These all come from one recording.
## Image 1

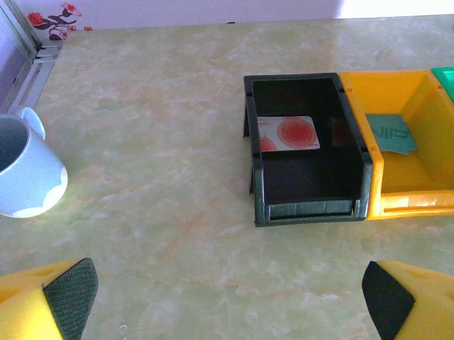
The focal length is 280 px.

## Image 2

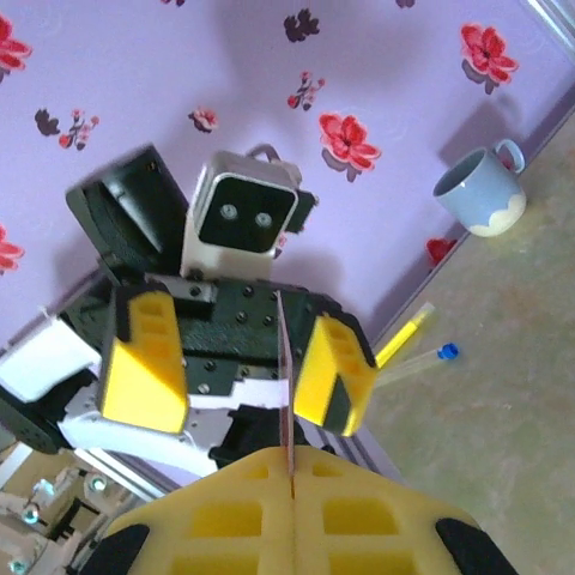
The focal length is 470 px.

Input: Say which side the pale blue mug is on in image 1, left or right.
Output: left
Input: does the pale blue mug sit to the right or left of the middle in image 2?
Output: right
